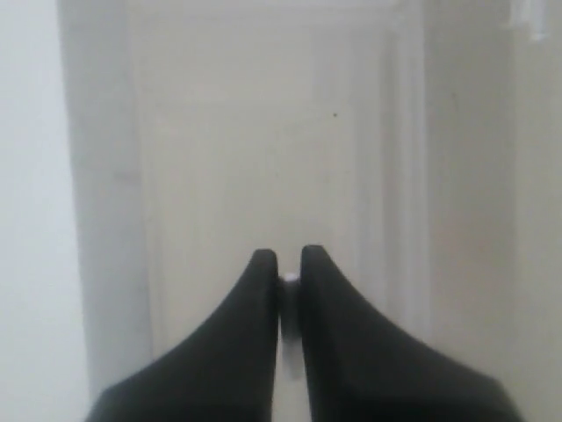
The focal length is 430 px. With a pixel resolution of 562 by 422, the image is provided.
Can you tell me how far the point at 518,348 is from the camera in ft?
0.624

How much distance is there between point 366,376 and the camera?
64 mm

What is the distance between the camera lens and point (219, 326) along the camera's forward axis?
8.2 centimetres

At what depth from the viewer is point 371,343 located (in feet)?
0.240

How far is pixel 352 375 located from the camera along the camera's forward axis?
6.4cm

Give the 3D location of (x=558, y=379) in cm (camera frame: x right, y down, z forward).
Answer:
(12.4, 8.3, 19.3)

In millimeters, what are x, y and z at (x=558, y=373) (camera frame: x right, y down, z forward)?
(124, 80, 193)

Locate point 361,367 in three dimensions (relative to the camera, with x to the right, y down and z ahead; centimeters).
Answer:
(1.2, 2.7, 6.6)

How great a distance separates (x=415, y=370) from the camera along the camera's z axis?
2.57 inches

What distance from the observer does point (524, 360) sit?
19.1 cm

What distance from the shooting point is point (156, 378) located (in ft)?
0.211

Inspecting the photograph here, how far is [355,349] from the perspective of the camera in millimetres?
71
